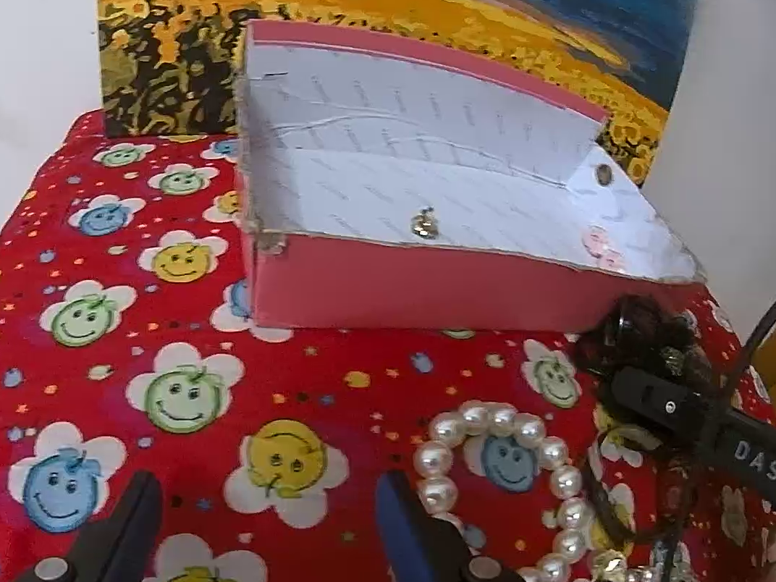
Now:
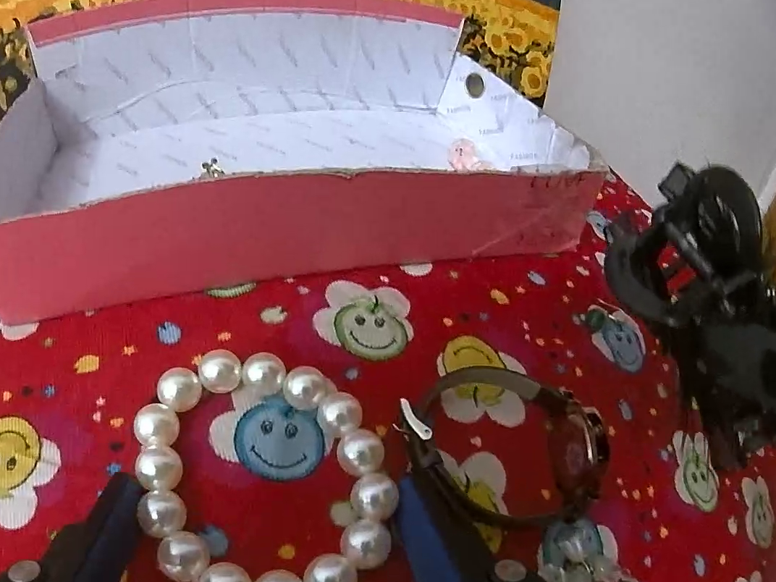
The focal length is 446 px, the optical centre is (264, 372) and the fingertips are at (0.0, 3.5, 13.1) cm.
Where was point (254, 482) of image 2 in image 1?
[496, 491]
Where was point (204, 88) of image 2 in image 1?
[391, 126]
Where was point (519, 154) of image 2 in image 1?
[633, 245]
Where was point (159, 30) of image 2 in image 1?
[371, 63]
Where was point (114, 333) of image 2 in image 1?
[373, 354]
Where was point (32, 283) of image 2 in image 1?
[311, 294]
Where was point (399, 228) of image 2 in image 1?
[571, 306]
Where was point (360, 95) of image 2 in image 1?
[511, 162]
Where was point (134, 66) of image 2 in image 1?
[337, 90]
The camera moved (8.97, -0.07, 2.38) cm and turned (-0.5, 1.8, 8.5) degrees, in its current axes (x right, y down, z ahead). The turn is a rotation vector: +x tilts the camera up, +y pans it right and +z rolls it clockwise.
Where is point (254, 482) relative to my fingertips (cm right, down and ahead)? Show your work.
In image 1: (496, 491)
Lens distortion: too large to triangulate
Depth ≈ 12.2 cm
Right of the camera = (x - centre x) * depth / focal length = (254 - 264) * 12.2 / 446 = -0.3 cm
Down from the camera = (y - centre y) * depth / focal length = (482 - 372) * 12.2 / 446 = 3.0 cm
Offset = (right, down, depth) - fingertips = (-0.3, 3.0, 12.2) - (0.0, 3.5, 13.1) = (-0.3, -0.5, -0.9) cm
Is that point where the fingertips would close? yes
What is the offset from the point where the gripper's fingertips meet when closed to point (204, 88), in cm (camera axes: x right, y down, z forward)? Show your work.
In image 1: (391, 126)
Lens distortion: too large to triangulate
Depth ≈ 23.8 cm
Right of the camera ≈ -3.8 cm
Down from the camera ≈ -17.9 cm
Offset = (right, down, depth) - fingertips = (-3.8, -17.9, 23.8) - (0.0, 3.5, 13.1) = (-3.8, -21.4, 10.7) cm
Is that point where the fingertips would close? no
